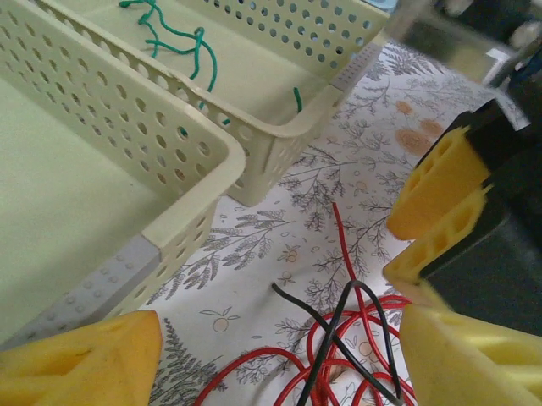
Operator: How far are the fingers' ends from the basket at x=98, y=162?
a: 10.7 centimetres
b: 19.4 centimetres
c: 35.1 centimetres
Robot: b
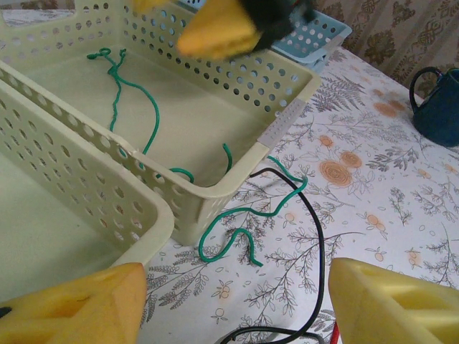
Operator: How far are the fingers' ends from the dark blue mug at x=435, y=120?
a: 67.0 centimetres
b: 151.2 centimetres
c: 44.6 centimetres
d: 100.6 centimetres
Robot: c
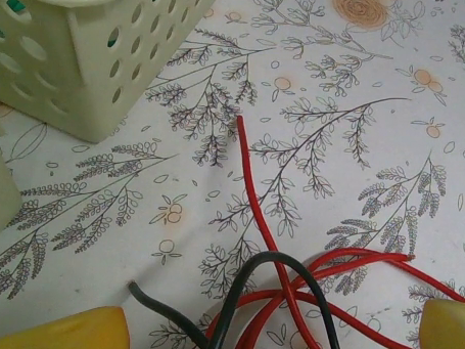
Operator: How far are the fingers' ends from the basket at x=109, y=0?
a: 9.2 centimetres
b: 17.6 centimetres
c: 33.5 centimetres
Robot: a
